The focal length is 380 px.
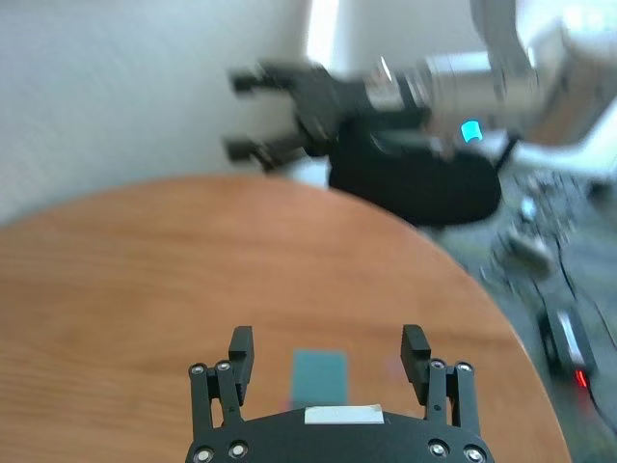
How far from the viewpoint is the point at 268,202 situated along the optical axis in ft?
1.592

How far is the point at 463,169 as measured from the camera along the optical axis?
4.027ft

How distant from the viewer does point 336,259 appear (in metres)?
0.407

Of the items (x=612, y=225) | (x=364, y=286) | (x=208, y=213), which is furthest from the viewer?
(x=612, y=225)

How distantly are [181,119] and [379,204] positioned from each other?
640 millimetres

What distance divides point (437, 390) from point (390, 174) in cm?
111.9

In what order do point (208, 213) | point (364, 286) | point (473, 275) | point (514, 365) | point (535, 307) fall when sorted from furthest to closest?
point (473, 275) > point (535, 307) > point (208, 213) > point (364, 286) > point (514, 365)

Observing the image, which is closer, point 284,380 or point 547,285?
point 284,380

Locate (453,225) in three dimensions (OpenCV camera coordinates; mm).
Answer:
(443, -30, 1119)

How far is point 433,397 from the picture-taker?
127 mm

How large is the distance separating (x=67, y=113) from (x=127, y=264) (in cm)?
24.2

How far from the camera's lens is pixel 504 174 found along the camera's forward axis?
82.12 inches

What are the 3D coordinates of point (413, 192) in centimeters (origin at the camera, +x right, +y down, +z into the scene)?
(32.5, -12.8, 112.5)

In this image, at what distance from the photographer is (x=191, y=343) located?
1.053 ft

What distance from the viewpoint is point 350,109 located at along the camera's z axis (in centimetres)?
26.6

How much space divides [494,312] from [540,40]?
0.230m

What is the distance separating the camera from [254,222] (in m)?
0.452

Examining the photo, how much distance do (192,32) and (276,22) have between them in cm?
36.2

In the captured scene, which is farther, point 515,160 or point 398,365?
point 515,160

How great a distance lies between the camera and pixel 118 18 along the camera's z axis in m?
0.517

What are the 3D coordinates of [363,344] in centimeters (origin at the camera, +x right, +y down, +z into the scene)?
(5.2, 9.4, 32.5)

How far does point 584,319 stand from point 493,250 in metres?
0.402
